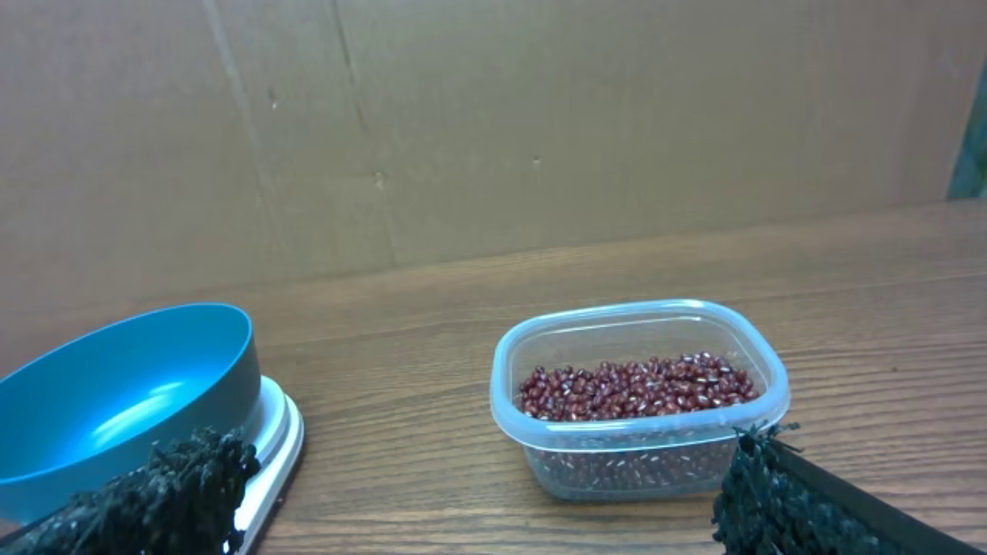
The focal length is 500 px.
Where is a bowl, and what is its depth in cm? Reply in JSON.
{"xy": [653, 457], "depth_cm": 25.7}
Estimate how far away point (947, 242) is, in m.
0.495
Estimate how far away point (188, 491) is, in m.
0.077
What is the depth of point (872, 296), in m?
0.432
